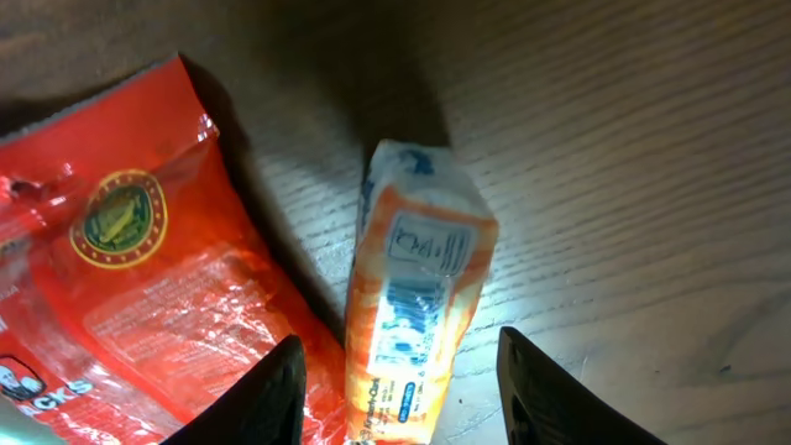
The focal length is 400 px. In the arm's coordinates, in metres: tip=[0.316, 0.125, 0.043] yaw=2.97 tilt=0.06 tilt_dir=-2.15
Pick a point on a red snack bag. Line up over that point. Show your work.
Red snack bag: pixel (124, 272)
Going straight down, the gripper lands at: (390, 360)
Offset right in the image ≈ -0.075 m
Offset up in the image ≈ 0.011 m
Image right, in the arm's axes = (cos(yaw), sin(yaw)) = (cos(2.97), sin(2.97)) = (-0.985, 0.171)
Image up, in the arm's axes = (-sin(yaw), cos(yaw)) = (-0.171, -0.985)
Move = offset right × image right + offset up × image up = -0.075 × (-0.985, 0.171) + 0.011 × (-0.171, -0.985) = (0.072, -0.024) m
Goal = tip + move = (0.316, 0.125) + (0.072, -0.024) = (0.388, 0.101) m
Length of the move = √(0.072² + (-0.024)²) = 0.076 m
Already lined up (within 0.02 m)? 0.076 ≥ 0.02, so no
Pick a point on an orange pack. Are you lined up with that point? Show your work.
Orange pack: pixel (414, 284)
Going straight down, the gripper lands at: (390, 360)
Offset right in the image ≈ 0.005 m
Offset up in the image ≈ 0.020 m
Image right, in the arm's axes = (cos(yaw), sin(yaw)) = (cos(2.97), sin(2.97)) = (-0.985, 0.171)
Image up, in the arm's axes = (-sin(yaw), cos(yaw)) = (-0.171, -0.985)
Move = offset right × image right + offset up × image up = 0.005 × (-0.985, 0.171) + 0.020 × (-0.171, -0.985) = (-0.008, -0.019) m
Goal = tip + move = (0.316, 0.125) + (-0.008, -0.019) = (0.308, 0.106) m
Length of the move = √((-0.008)² + (-0.019)²) = 0.021 m
Lined up (within 0.02 m)? 0.021 ≥ 0.02, so no
